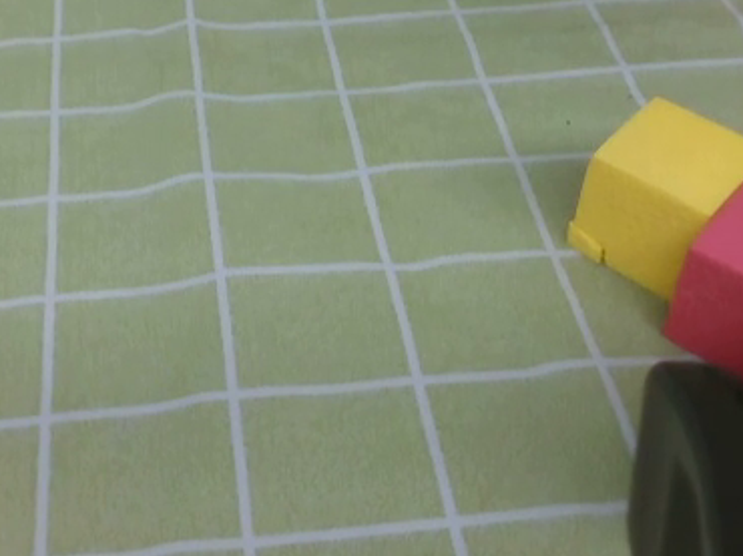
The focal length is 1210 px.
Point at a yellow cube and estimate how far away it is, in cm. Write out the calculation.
Position in the image: (671, 165)
Edges: (604, 264), (708, 121)
Span in pixels = √((708 − 604)² + (264 − 121)²) = 177 px
Physical span ≈ 5.0 cm
Depth = focal length × physical span ÷ span in pixels = 1210 × 5.0 ÷ 177 = 34.2 cm
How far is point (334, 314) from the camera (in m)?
0.344
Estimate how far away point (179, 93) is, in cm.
42.1
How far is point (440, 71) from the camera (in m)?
0.429
